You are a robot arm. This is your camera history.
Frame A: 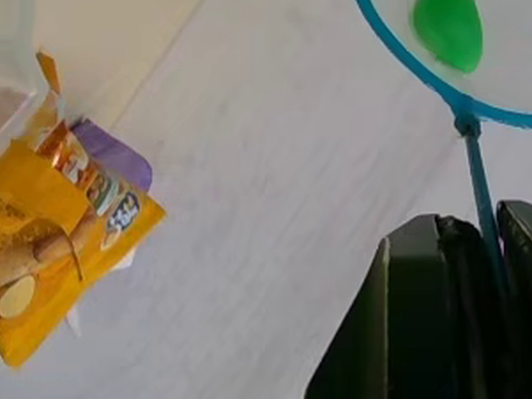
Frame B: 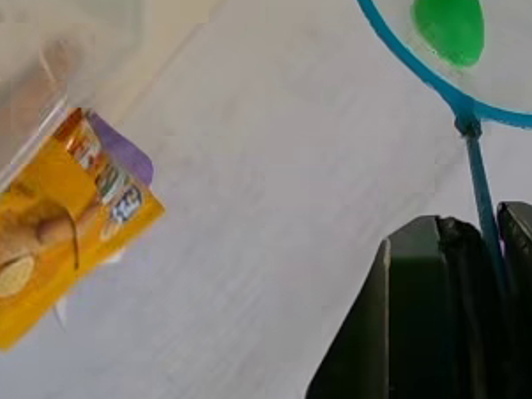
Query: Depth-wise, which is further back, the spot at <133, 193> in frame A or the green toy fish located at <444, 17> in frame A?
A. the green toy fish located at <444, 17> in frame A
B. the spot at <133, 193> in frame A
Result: B
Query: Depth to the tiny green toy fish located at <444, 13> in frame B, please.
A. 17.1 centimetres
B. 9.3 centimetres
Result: A
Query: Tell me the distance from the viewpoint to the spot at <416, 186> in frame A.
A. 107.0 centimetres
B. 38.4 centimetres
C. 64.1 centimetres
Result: C
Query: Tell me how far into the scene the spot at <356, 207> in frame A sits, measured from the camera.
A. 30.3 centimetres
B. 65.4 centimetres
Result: B
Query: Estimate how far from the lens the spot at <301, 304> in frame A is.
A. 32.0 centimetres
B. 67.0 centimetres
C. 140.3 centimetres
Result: B
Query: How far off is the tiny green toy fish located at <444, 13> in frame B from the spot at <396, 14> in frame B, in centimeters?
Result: 1.3 centimetres
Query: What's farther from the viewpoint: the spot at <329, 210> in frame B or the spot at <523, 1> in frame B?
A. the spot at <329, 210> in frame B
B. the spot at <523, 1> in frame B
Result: A
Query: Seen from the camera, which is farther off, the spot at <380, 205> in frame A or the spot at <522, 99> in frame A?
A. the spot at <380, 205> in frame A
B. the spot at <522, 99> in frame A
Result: A
